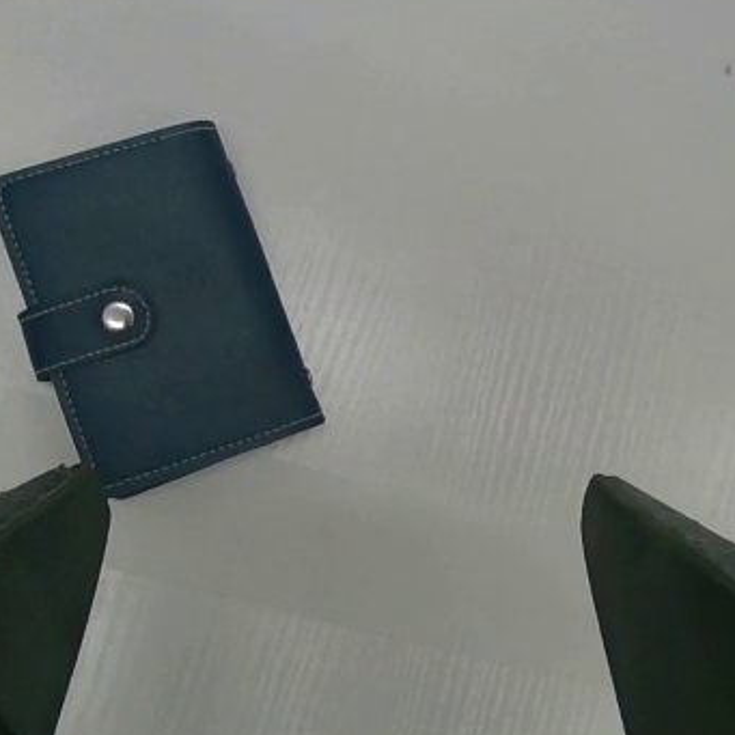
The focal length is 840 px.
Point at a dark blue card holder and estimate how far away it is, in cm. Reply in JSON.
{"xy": [158, 335], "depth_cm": 26.0}
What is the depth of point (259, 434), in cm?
26.5
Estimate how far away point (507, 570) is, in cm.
30.1
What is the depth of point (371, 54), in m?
0.29
